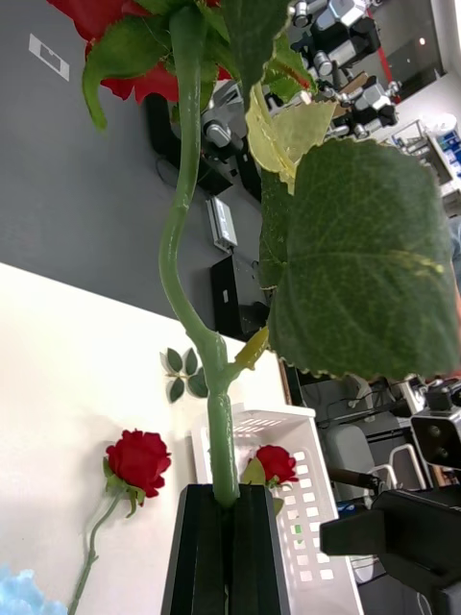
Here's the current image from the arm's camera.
How much distance lies between the surface at (121,279) and the surface at (331,613), point to point (feet)? Round it. Answer in JSON.

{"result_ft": 5}

Which is further off, the surface at (387,11) or the surface at (331,613)? Answer in JSON.

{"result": "surface at (387,11)"}

Depth to the surface at (304,15), please. Use feet. Round it. Answer in JSON.

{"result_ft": 8}

